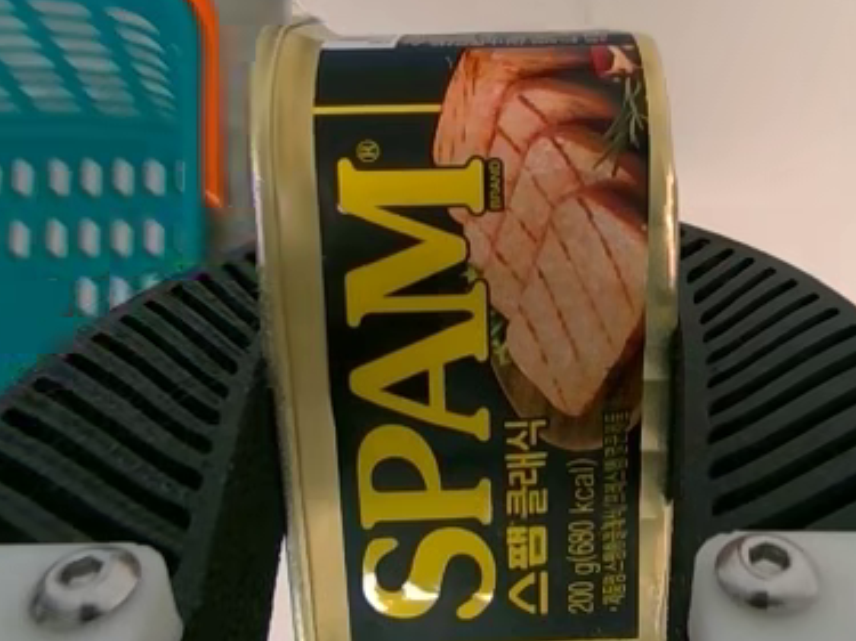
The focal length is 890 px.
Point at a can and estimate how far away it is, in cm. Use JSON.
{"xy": [464, 192], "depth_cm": 10.0}
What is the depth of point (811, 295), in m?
0.108
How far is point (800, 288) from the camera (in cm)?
11.0
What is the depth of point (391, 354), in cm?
10.1
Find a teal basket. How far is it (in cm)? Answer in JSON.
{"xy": [7, 90], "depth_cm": 48.4}
